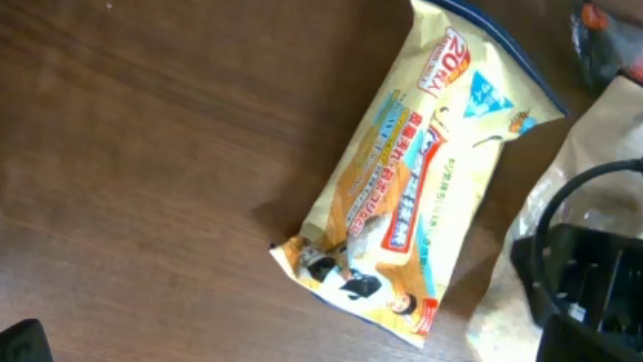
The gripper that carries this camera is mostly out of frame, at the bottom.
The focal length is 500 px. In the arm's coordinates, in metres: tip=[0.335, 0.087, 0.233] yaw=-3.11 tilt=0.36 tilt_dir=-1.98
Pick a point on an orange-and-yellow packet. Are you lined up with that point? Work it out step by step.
Orange-and-yellow packet: at (462, 97)
Where the gripper would land: (240, 170)
Gap right in the picture ~ 0.134 m
Gap up in the picture ~ 0.049 m
Picture right, in the arm's axes = (cos(yaw), sin(yaw)) = (cos(-3.11), sin(-3.11)) = (-1.000, -0.032)
Picture up, in the arm's axes = (-sin(yaw), cos(yaw)) = (0.032, -1.000)
Move = gap right * picture right + gap up * picture up = 0.134 * (-1.000, -0.032) + 0.049 * (0.032, -1.000) = (-0.132, -0.053) m
New position = tip + move = (0.335, 0.087) + (-0.132, -0.053) = (0.203, 0.034) m
Length of the move = sqrt((-0.132)**2 + (-0.053)**2) = 0.142 m
Lined up (within 0.02 m)? 0.142 >= 0.02, so no
